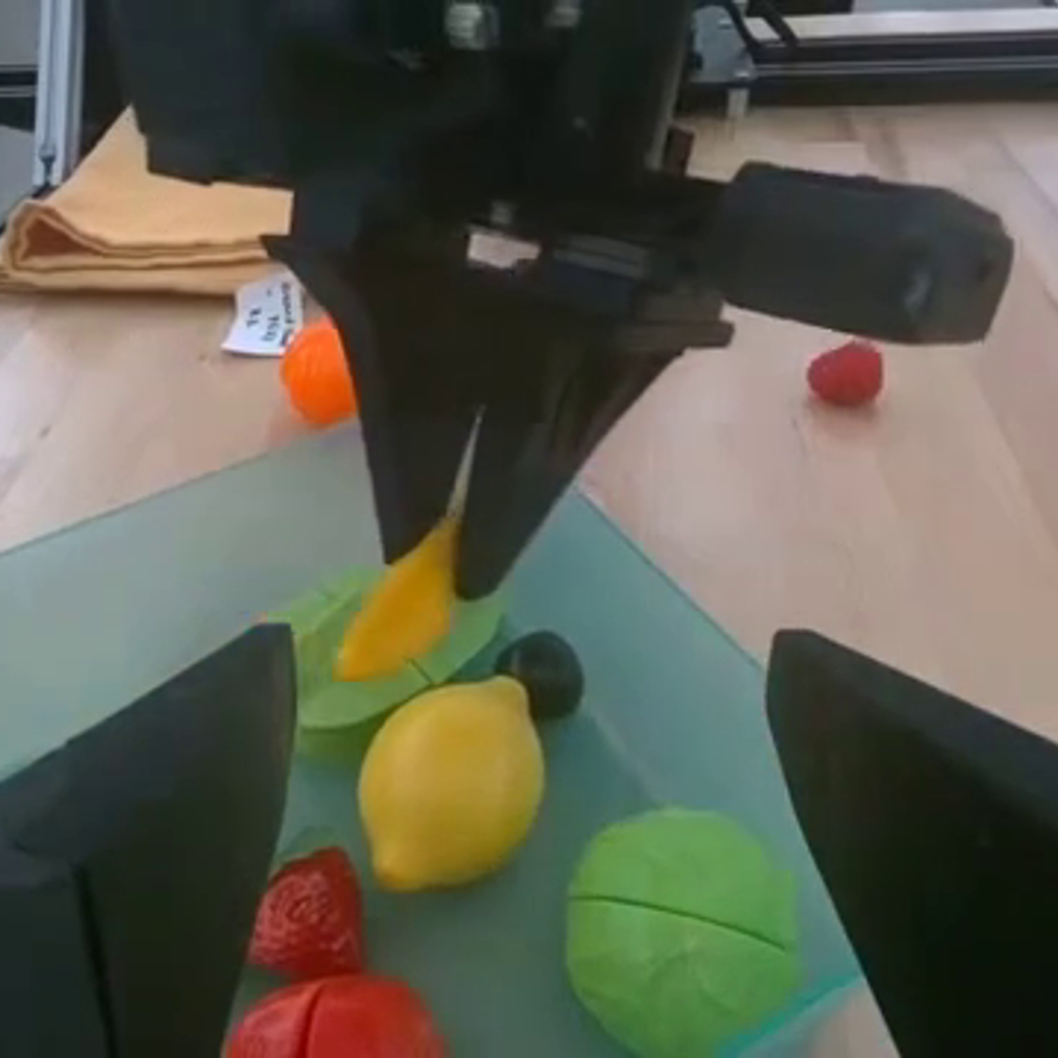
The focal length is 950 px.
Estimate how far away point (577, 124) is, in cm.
16.8
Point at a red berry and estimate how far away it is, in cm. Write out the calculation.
Location: (844, 371)
Edge pixels: (816, 393), (879, 361)
Size in pixels = sqrt((879 - 816)**2 + (393 - 361)**2) = 71 px
Physical size ~ 2.5 cm
Distance = focal length * physical size / size in pixels = 950 * 2.5 / 71 = 33.5 cm
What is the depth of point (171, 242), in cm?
46.1
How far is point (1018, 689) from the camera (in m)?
0.263
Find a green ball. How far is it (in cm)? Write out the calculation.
Location: (680, 897)
Edge pixels: (568, 933), (794, 933)
Size in pixels = 794 - 568 = 226 px
Physical size ~ 4.4 cm
Distance = focal length * physical size / size in pixels = 950 * 4.4 / 226 = 18.5 cm
